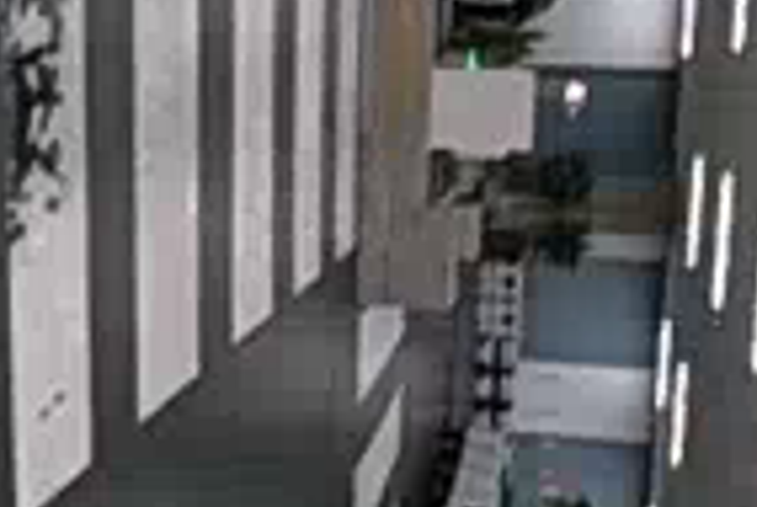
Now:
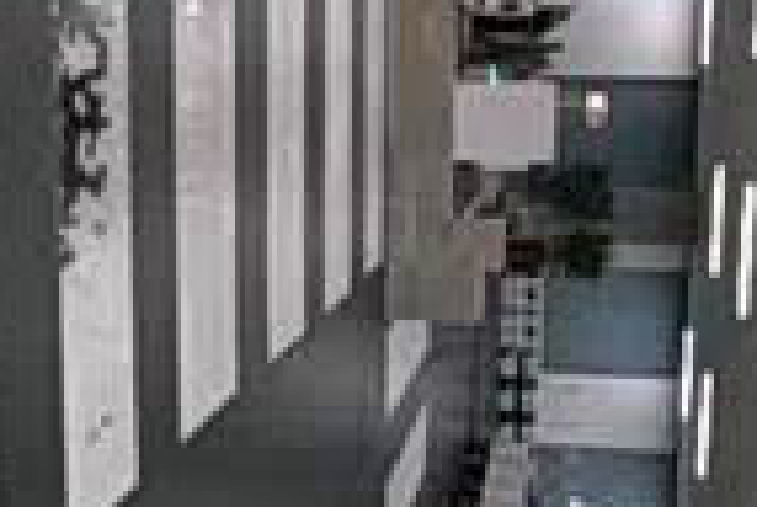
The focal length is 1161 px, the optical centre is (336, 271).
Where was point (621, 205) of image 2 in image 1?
[599, 194]
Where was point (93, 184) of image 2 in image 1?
[46, 159]
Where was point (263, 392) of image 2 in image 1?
[227, 374]
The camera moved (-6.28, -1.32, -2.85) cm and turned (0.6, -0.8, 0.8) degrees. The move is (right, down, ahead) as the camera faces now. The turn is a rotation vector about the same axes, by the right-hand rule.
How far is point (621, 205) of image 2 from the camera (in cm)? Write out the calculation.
Match in image 1: (599, 194)
Lens distortion: small
With the camera's turn undone = (599, 194) rotated by (-0.6, 0.8, -0.8) degrees = (615, 202)
Shift in x = 615 - 621 = -6 px, too small to triangulate
Estimated depth: about 1355.9 cm
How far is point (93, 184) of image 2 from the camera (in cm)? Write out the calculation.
Match in image 1: (46, 159)
Lens distortion: small
With the camera's turn undone = (46, 159) rotated by (-0.6, 0.8, -0.8) degrees = (62, 176)
Shift in x = 62 - 93 = -31 px
Pixels from centre = 62 - 336 = -274 px
Depth = (focal length * move right - pixels from centre * move ahead) / shift = (1161 * (-6.28) - (-274) * (-2.85)) / (-31) = (-7291.08 - 780.9) / (-31) = -8071.98 / (-31) = 260.4 cm
